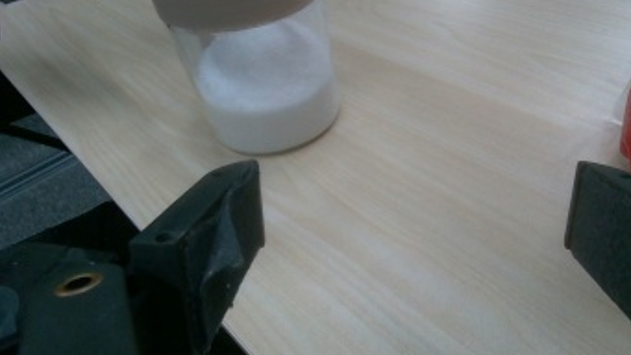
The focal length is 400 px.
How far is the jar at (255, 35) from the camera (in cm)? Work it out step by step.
Physical size: about 7.4 cm
Edge pixels: (176, 47), (326, 25)
Size in pixels = sqrt((326 - 176)^2 + (47 - 25)^2) = 152 px
Depth = focal length * physical size / size in pixels = 400 * 7.4 / 152 = 19.5 cm
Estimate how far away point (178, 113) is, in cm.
27.0
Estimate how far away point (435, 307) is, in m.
0.155
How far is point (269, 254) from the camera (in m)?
0.180
